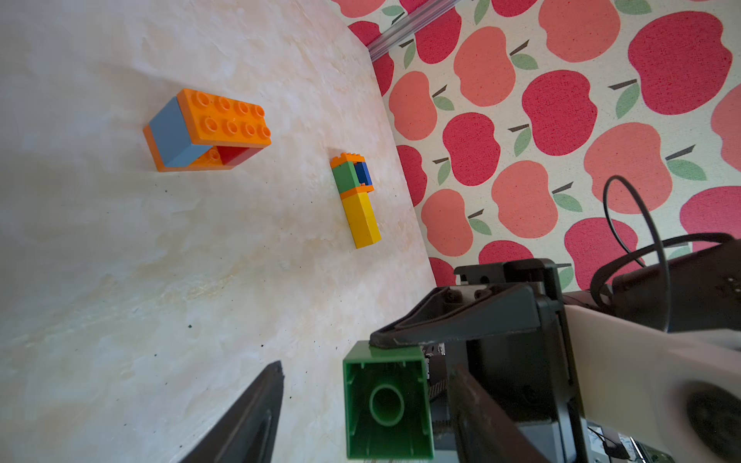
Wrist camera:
Which side border of the image, right or left, has less space between it and the smooth light-blue block at pixel column 178, row 151?
Answer:
Left.
If the wrist camera were aimed at the orange-topped block at pixel column 222, row 121, which way should it pan to aim at the green brick at pixel column 387, row 399, left or right?
Answer:
Right.
If the smooth light-blue block at pixel column 178, row 151 and the green brick at pixel column 387, row 399 were towed in a line straight toward the camera, would the green brick at pixel column 387, row 399 be in front?
Answer:
Yes.
When the smooth light-blue block at pixel column 178, row 151 is pulled away from the green brick at pixel column 387, row 399, which side of the smooth light-blue block at pixel column 178, row 151 goes first, right or left?
Answer:
Left.
